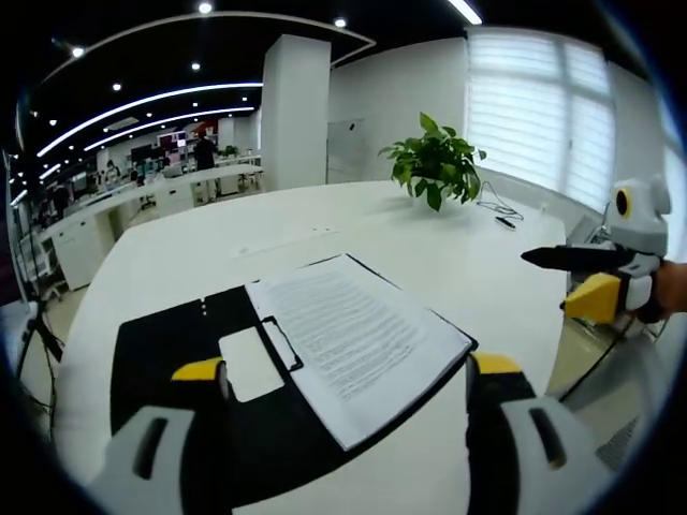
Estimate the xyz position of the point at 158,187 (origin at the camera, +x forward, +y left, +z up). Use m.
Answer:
(1.596, 1.879, 0.699)

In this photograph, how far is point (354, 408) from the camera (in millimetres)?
183

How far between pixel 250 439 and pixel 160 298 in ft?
1.033

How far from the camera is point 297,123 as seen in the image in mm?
2422

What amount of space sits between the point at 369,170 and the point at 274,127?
1511 mm

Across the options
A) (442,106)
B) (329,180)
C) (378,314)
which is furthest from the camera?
(329,180)

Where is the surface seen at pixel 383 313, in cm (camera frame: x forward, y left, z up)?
(30.6, -5.3, -8.0)

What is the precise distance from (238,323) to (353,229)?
1.356 feet

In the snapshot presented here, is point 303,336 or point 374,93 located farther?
point 374,93

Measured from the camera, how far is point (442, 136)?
2.306 feet

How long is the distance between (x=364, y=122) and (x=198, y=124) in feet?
18.888

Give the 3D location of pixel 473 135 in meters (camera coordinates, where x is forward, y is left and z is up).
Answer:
(1.863, -1.356, 1.287)

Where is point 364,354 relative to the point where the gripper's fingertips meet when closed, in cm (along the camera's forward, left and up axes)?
(12.9, -1.8, -5.5)

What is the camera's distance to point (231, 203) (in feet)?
2.828

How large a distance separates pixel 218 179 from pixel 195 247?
4596mm

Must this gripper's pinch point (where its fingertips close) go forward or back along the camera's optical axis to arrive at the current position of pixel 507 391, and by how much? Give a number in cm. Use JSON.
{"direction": "back", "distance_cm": 5.9}

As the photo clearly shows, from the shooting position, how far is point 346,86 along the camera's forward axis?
303.5 cm

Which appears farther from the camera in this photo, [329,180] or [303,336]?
[329,180]

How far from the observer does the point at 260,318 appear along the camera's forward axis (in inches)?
11.54

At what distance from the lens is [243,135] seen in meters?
6.143

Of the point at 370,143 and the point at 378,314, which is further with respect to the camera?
the point at 370,143

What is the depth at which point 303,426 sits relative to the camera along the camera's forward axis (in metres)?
0.171

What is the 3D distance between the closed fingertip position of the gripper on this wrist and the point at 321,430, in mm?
123

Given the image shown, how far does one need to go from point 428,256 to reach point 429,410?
360mm

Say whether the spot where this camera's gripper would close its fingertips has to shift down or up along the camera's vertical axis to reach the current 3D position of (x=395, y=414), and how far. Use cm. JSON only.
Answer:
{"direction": "down", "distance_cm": 9.1}

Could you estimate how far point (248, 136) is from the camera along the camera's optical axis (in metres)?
6.226

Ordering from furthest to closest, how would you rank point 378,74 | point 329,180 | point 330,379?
point 329,180
point 378,74
point 330,379
